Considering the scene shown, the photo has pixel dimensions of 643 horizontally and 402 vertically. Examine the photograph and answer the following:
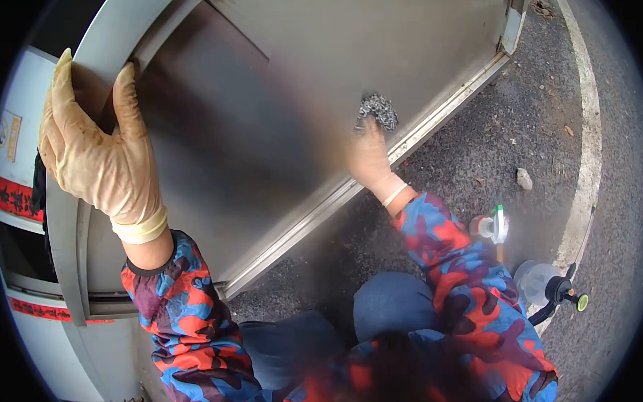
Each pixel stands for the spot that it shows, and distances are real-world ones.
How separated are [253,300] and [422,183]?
0.880 m

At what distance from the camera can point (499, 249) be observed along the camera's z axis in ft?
1.755

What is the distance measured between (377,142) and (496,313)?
0.322 metres

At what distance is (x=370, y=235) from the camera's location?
2.434ft

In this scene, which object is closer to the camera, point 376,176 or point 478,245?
point 478,245

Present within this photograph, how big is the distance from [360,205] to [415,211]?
0.431m

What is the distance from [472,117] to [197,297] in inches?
36.53

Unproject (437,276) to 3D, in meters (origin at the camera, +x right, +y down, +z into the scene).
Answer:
(0.179, 0.118, 0.290)

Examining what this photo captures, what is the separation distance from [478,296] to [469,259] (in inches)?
3.21

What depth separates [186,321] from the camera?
0.186 m

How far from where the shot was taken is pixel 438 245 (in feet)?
1.037

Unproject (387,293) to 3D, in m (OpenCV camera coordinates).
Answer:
(0.095, 0.134, 0.284)

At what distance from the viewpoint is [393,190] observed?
38.1 centimetres

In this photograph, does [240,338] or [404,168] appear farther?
[404,168]

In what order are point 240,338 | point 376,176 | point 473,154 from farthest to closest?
point 473,154 > point 376,176 > point 240,338

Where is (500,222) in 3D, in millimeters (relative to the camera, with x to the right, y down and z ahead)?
(452, 55, 411)

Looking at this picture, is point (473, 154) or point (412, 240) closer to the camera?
point (412, 240)

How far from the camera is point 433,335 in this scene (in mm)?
181

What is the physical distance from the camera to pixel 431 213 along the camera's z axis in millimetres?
345

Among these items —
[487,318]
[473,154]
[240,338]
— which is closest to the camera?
[487,318]

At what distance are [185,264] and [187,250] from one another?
1.6cm

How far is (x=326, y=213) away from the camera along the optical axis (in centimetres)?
61.0

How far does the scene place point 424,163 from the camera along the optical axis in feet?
2.288
